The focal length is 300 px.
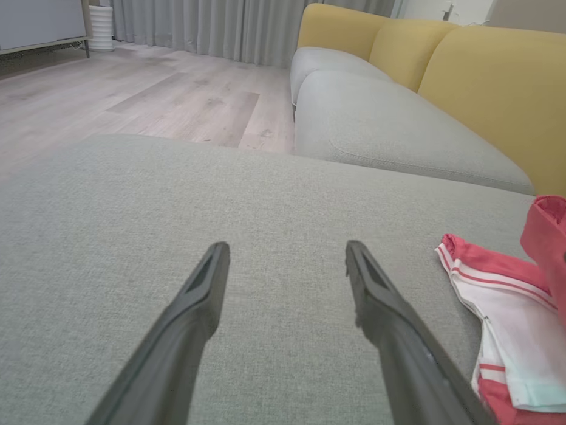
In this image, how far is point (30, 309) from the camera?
0.21 m

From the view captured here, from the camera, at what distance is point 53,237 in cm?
26.4

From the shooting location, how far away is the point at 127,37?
3.42 m

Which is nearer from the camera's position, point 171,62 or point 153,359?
point 153,359

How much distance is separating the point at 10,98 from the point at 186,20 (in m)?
2.37

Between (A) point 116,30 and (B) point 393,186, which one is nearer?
(B) point 393,186

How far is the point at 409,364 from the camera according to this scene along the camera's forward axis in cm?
6.3

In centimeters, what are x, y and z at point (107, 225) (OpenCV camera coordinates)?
(-16.9, 1.3, 28.3)

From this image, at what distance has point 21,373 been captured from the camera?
0.570ft

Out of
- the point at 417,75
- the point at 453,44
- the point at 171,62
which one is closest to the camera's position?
the point at 453,44

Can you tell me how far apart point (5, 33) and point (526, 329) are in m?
2.56

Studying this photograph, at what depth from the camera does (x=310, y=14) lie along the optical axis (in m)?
2.53

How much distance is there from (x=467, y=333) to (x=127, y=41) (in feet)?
14.00

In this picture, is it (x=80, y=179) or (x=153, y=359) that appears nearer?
(x=153, y=359)

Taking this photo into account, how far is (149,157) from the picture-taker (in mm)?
412

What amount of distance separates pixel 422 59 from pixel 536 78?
0.86 meters

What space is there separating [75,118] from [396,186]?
1.57 metres

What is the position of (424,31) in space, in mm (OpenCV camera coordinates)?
(757, -964, 1585)

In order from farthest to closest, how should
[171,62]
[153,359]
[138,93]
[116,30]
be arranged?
1. [116,30]
2. [171,62]
3. [138,93]
4. [153,359]

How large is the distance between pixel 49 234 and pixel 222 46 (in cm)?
371.0

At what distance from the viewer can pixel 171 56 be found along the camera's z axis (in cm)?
304.6

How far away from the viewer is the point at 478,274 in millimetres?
271

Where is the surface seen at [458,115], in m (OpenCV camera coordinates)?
(0.690, -0.382, 1.158)
